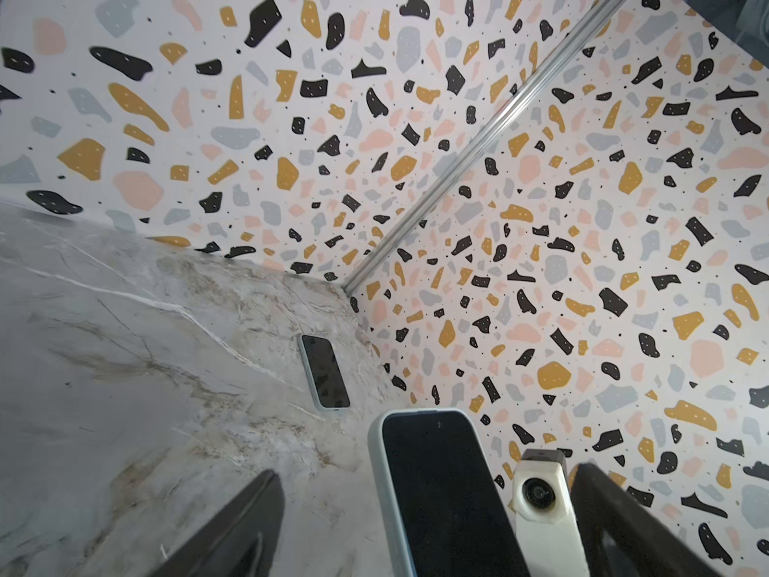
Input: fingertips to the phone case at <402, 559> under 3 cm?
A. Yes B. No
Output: B
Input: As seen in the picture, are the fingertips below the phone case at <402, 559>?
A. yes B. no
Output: B
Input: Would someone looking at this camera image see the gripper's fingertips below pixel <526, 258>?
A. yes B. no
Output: A
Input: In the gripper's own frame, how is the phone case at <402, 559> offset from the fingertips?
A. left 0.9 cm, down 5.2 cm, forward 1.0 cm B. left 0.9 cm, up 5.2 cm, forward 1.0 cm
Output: A
